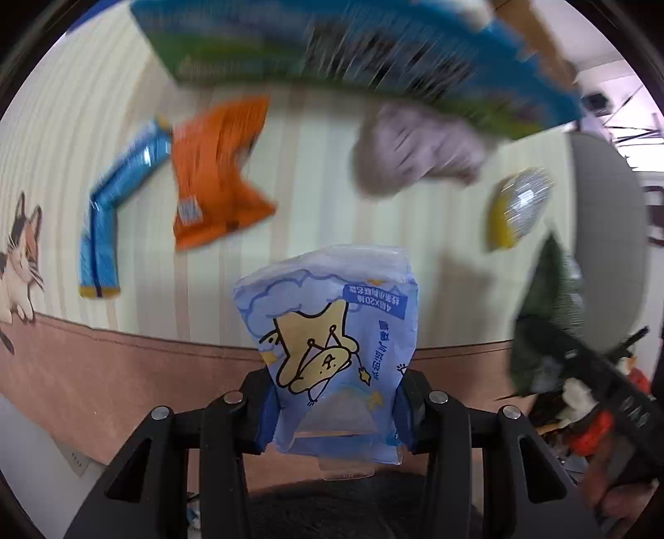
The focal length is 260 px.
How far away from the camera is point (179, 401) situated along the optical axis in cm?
18.4

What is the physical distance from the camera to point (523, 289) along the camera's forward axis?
0.777 ft

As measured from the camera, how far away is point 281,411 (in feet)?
0.310

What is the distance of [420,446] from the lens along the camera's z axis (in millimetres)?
63

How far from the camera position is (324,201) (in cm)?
17.8

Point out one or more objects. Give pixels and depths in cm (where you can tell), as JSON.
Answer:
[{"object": "silver-and-yellow bag", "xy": [519, 207]}, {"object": "orange packet", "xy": [216, 174], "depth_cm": 14.8}, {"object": "grey cloth", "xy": [415, 154], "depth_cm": 16.3}, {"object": "light blue tissue pack", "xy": [330, 332], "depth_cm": 8.9}, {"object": "striped tablecloth", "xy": [291, 166], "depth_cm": 16.9}, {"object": "blue packet", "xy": [112, 212]}]

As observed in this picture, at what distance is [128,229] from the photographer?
151 mm

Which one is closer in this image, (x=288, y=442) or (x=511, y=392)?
(x=288, y=442)

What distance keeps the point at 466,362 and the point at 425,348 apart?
6.4cm

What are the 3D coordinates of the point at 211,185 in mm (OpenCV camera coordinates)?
(-82, -64, 149)

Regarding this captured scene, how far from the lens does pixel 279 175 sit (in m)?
0.169

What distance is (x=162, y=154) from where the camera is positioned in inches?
5.61

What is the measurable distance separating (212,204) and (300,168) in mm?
68

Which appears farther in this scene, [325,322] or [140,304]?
[140,304]

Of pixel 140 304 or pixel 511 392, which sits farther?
pixel 511 392

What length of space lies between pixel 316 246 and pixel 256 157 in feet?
0.264

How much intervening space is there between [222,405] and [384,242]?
16.0 cm

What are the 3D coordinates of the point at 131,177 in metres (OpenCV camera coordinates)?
(-0.154, -0.080, 0.137)
